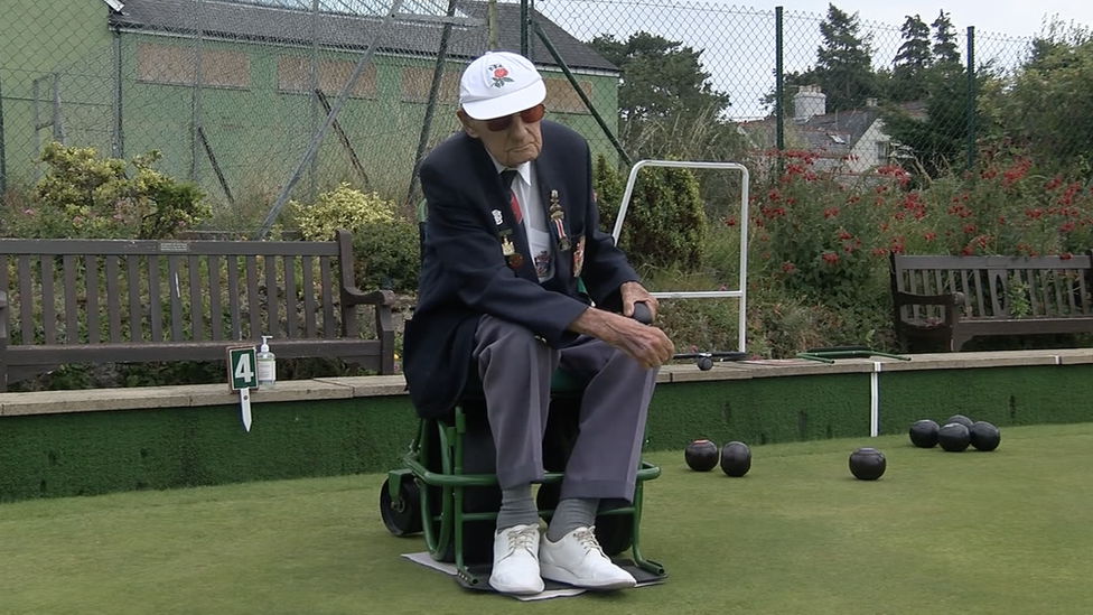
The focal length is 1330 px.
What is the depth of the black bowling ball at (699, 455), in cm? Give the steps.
Endpoints: (684, 455), (719, 455)
True span ≈ 12.8 cm
Span in pixels = 719 − 684 = 35 px
Distance = focal length × true span ÷ span in pixels = 1330 × 12.8 ÷ 35 = 486.4 cm
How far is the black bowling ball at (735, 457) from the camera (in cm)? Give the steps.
Endpoints: (735, 441), (735, 477)
True span ≈ 12.9 cm
Span in pixels = 477 − 441 = 36 px
Distance = focal length × true span ÷ span in pixels = 1330 × 12.9 ÷ 36 = 476.6 cm
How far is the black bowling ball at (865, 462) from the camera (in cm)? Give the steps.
Endpoints: (848, 464), (886, 464)
True span ≈ 13.5 cm
Span in pixels = 886 − 848 = 38 px
Distance = focal length × true span ÷ span in pixels = 1330 × 13.5 ÷ 38 = 472.5 cm
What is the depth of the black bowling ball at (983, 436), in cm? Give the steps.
Endpoints: (970, 436), (1000, 436)
True span ≈ 12.4 cm
Span in pixels = 1000 − 970 = 30 px
Distance = focal length × true span ÷ span in pixels = 1330 × 12.4 ÷ 30 = 549.7 cm
